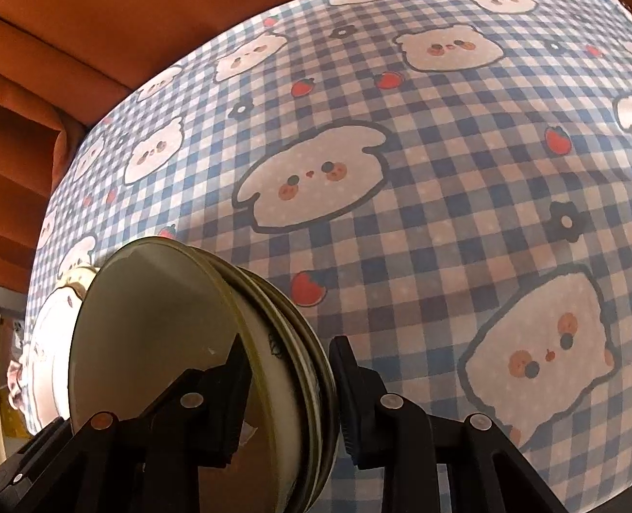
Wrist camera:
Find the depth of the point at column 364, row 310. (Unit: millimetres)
163 mm from the camera.
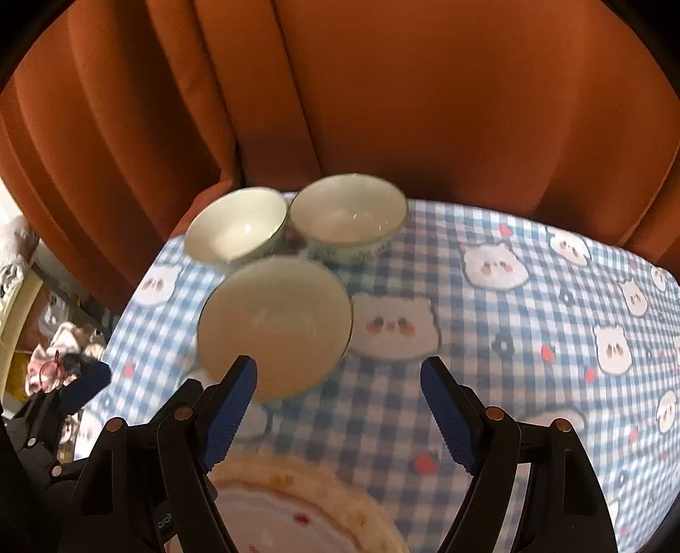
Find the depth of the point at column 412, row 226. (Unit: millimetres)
333 mm from the camera.
